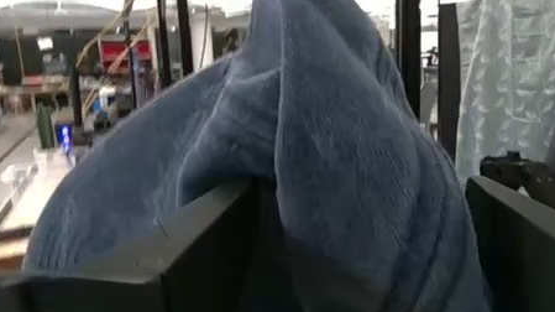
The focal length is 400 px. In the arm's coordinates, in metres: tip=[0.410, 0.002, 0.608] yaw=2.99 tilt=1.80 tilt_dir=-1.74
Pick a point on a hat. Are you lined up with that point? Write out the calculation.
Hat: at (331, 149)
Going straight down, the gripper lands at: (371, 196)
Gap right in the image ≈ -0.009 m
Gap up in the image ≈ -0.020 m (measured in the arm's xy plane; from this camera angle, the point appears above the landing spot)
Image right, in the arm's axes = (cos(yaw), sin(yaw)) = (cos(2.99), sin(2.99)) = (-0.989, 0.151)
Image up, in the arm's axes = (-sin(yaw), cos(yaw)) = (-0.151, -0.989)
Move = gap right × image right + gap up × image up = -0.009 × (-0.989, 0.151) + (-0.020) × (-0.151, -0.989) = (0.012, 0.018) m
Goal = tip + move = (0.410, 0.002) + (0.012, 0.018) = (0.422, 0.020) m
Length of the move = √(0.012² + 0.018²) = 0.022 m
Lined up (within 0.02 m)? 0.022 ≥ 0.02, so no
